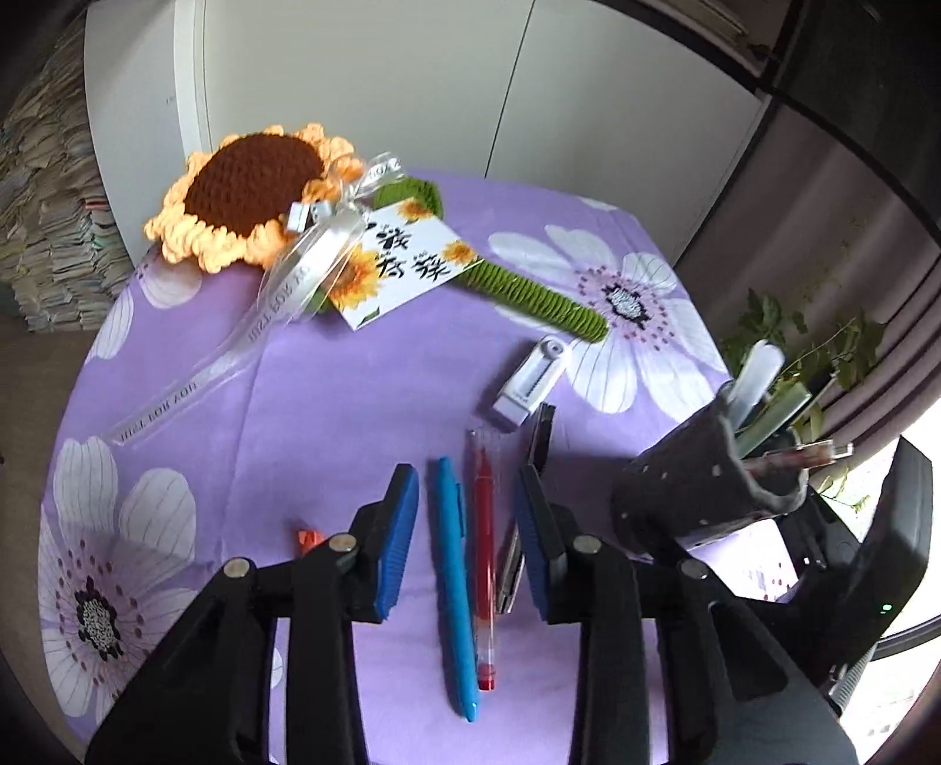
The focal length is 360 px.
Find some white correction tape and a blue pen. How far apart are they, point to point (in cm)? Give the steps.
White correction tape: pixel (529, 383), depth ≈ 21.9 cm
Blue pen: pixel (453, 582), depth ≈ 15.4 cm
Gap in the image plane ≈ 10.5 cm
Depth gap = 21.9 − 15.4 = 6.5 cm
Total distance = √(gap in the image plane² + depth gap²) = √(10.5² + 6.5²) = 12.3 cm
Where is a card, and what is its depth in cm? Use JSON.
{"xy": [400, 265], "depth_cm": 23.3}
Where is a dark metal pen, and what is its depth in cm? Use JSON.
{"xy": [539, 446], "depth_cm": 20.1}
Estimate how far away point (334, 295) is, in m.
0.211
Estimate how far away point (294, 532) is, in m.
0.154
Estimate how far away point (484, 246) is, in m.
0.308
